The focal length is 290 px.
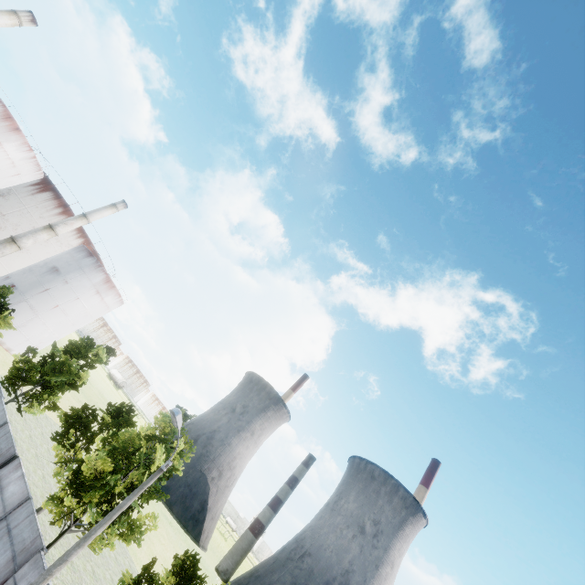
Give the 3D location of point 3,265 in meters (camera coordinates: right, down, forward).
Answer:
(-67.01, -6.25, 67.75)

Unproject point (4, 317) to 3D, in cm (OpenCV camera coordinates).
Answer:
(-2172, 189, 2203)

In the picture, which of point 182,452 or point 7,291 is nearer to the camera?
point 182,452

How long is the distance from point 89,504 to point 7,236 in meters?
81.0

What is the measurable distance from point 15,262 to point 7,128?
45973mm

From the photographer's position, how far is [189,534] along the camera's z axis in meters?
76.3

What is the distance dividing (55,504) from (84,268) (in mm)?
45854

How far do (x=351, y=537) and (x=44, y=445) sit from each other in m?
69.1

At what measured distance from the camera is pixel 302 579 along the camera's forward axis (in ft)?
206

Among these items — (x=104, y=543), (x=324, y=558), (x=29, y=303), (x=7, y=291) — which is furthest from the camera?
(x=324, y=558)

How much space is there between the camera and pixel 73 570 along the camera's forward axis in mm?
21078

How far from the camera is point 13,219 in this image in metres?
67.8

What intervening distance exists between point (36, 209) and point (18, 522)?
81.7m

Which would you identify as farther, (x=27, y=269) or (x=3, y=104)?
(x=27, y=269)

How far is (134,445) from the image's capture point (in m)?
17.1

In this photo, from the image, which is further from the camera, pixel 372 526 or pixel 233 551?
pixel 233 551

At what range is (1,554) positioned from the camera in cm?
1195

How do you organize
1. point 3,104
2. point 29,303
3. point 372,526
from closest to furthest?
point 3,104 → point 29,303 → point 372,526

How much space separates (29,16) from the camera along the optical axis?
36.3 meters

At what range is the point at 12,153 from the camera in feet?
125

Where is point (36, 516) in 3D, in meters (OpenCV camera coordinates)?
(-11.33, 9.91, 12.92)

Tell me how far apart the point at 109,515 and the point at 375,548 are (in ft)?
266

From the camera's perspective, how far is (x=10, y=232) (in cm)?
6762
